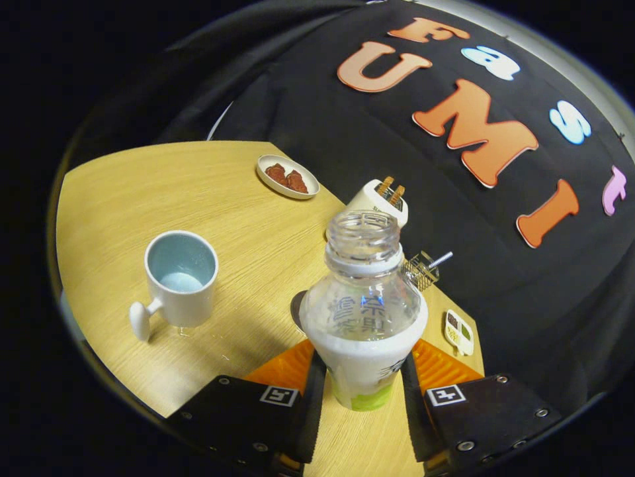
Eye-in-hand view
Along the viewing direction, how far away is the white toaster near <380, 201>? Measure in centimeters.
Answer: 40.2 centimeters.
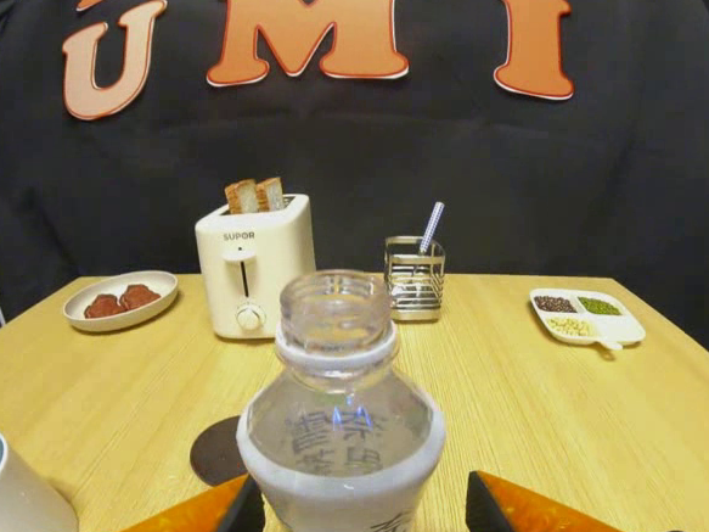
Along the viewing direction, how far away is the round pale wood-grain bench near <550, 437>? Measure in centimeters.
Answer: 27.0 centimeters.
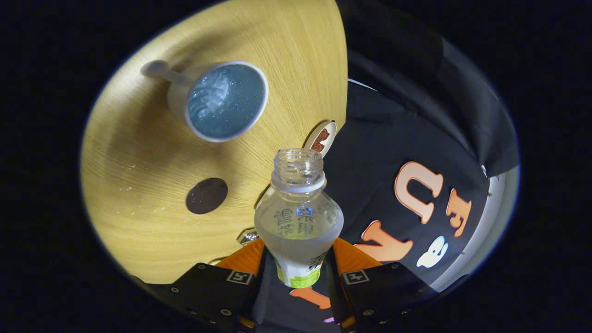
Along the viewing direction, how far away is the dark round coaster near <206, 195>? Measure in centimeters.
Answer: 28.2 centimeters.
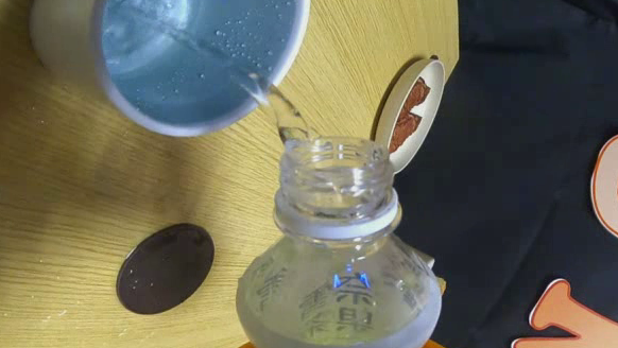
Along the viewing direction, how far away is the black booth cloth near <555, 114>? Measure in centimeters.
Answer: 59.2 centimeters.
